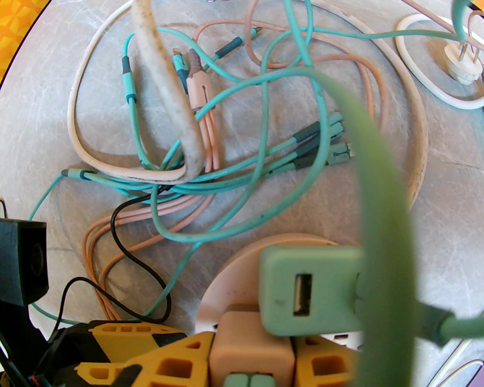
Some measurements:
What is the two-direction offset between the gripper axis and the green plug near [314, 287] in centimeters? Number only. Count right and up as positive. Write "can't see it" for anything that's not in the picture.
Answer:
+1.7, +3.7
How far apart are the fingertips and the pink plug near [251, 363] in centimeters? Number only. Write "can't see it" for anything that's not in the picture.
Answer:
2.9
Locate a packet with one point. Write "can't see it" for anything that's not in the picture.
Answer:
can't see it
